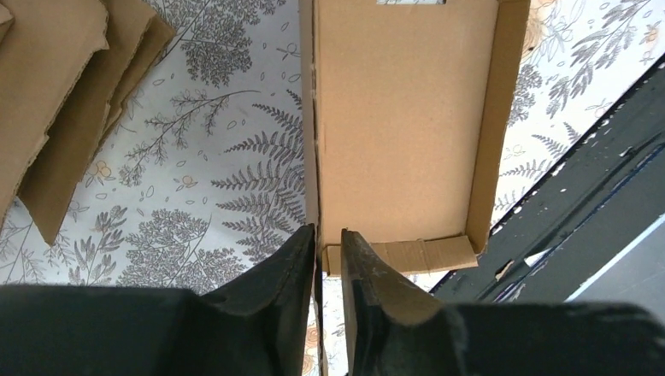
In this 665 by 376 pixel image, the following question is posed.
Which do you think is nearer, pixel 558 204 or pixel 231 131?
pixel 231 131

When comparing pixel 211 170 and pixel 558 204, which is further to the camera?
pixel 558 204

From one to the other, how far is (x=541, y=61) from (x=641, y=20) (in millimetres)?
80

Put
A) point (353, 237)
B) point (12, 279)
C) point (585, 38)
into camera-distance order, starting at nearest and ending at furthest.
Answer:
1. point (353, 237)
2. point (585, 38)
3. point (12, 279)

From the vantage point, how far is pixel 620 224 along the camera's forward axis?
1.132ft

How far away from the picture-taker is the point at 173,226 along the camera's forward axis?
30.7cm

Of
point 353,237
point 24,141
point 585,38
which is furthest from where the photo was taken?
point 585,38

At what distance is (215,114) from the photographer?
0.278 metres

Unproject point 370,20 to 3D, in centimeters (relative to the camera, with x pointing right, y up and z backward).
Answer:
(2.7, 12.0, -26.4)

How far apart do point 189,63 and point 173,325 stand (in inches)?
10.49

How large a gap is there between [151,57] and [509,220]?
0.314 m

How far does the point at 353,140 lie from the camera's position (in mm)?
295

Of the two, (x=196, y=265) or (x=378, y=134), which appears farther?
(x=196, y=265)

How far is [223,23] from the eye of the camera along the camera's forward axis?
0.256m

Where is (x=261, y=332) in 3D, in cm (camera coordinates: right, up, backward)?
(-1.2, -2.4, -6.0)

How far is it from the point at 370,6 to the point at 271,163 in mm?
137

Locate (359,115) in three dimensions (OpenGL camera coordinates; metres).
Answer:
(0.021, 0.056, -0.288)

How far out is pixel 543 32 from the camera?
279 millimetres

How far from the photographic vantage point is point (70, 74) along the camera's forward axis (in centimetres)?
18.4

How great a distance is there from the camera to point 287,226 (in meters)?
0.317

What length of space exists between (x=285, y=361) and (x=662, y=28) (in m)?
0.372

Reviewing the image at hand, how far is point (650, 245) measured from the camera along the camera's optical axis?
357 millimetres

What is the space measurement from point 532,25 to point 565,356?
31.1cm
